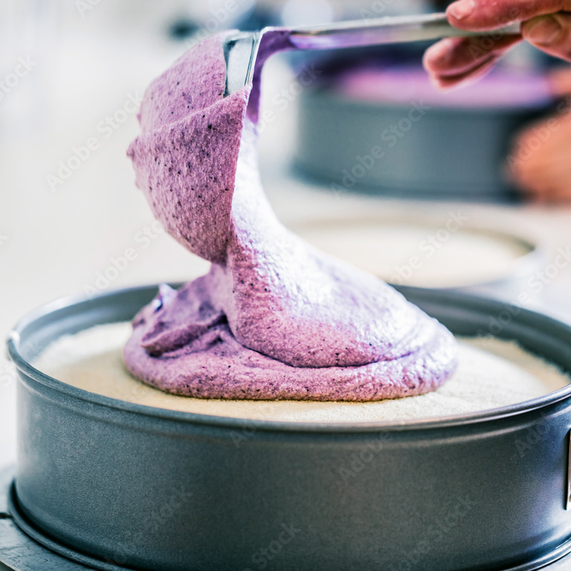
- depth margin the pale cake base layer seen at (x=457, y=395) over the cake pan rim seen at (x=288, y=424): 89 mm
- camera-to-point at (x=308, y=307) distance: 577 mm
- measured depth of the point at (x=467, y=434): 521 mm
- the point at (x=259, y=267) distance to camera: 572 mm
